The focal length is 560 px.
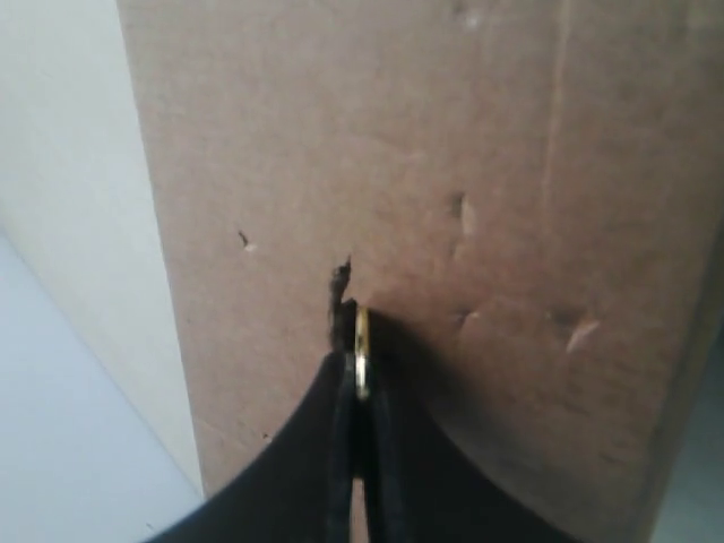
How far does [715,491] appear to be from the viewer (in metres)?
0.20

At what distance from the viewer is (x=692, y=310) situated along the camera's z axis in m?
0.08

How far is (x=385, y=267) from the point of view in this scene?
0.11 m

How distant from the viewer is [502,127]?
0.09 meters

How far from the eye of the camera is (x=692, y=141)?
75 millimetres

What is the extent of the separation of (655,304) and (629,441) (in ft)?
0.09

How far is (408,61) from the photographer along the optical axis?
0.310ft

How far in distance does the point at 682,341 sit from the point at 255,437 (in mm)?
123

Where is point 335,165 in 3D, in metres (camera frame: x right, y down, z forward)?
(-0.005, -0.016, 0.112)

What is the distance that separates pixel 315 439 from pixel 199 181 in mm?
80

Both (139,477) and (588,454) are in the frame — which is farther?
(139,477)

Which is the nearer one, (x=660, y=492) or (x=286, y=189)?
(x=660, y=492)

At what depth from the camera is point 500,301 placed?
10.1cm

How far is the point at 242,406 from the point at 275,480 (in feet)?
0.33

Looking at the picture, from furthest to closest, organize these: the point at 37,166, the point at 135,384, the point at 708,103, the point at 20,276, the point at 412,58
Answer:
the point at 20,276 > the point at 135,384 > the point at 37,166 > the point at 412,58 > the point at 708,103

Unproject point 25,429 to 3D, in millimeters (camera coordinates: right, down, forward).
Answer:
(-255, 140, 429)

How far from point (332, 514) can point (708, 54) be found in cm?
7.2

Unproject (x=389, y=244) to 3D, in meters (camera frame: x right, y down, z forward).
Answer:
(0.006, 0.000, 0.111)

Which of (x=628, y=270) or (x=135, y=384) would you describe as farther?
(x=135, y=384)

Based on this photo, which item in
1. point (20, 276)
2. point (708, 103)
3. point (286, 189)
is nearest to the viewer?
point (708, 103)

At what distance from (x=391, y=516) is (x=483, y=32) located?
69 millimetres

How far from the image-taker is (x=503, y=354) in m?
0.10

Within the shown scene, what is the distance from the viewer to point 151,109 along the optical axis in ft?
0.46
